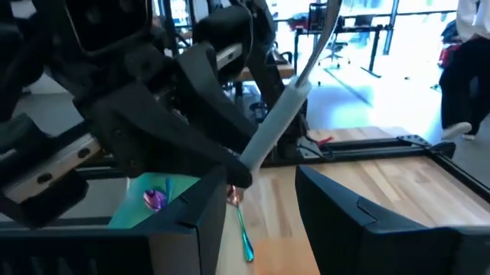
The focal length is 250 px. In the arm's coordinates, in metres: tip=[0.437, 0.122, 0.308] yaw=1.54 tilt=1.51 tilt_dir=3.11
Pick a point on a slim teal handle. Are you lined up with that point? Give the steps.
Slim teal handle: pixel (249, 255)
Going straight down, the gripper lands: below the picture
Error right in the picture: about -0.023 m
Error up in the picture: about 0.207 m
Picture right, in the arm's axes = (cos(yaw), sin(yaw)) = (cos(1.54), sin(1.54)) = (0.031, 1.000)
Picture up, in the arm's axes = (-sin(yaw), cos(yaw)) = (-1.000, 0.031)
Move = error right * picture right + error up * picture up = -0.023 * (0.031, 1.000) + 0.207 * (-1.000, 0.031) = (-0.208, -0.017) m
Goal = tip + move = (0.437, 0.122) + (-0.208, -0.017) = (0.229, 0.105) m
Length of the move = sqrt((-0.208)^2 + (-0.017)^2) = 0.209 m
Lined up (within 0.02 m)? 0.209 >= 0.02, so no
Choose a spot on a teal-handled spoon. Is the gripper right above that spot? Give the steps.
Teal-handled spoon: pixel (233, 199)
Going straight down, the gripper lands: below the picture
Error right in the picture: about -0.053 m
Error up in the picture: about 0.343 m
Picture right, in the arm's axes = (cos(yaw), sin(yaw)) = (cos(1.54), sin(1.54)) = (0.031, 1.000)
Picture up, in the arm's axes = (-sin(yaw), cos(yaw)) = (-1.000, 0.031)
Move = error right * picture right + error up * picture up = -0.053 * (0.031, 1.000) + 0.343 * (-1.000, 0.031) = (-0.345, -0.042) m
Goal = tip + move = (0.437, 0.122) + (-0.345, -0.042) = (0.092, 0.080) m
Length of the move = sqrt((-0.345)^2 + (-0.042)^2) = 0.348 m
Lined up (within 0.02 m)? 0.348 >= 0.02, so no
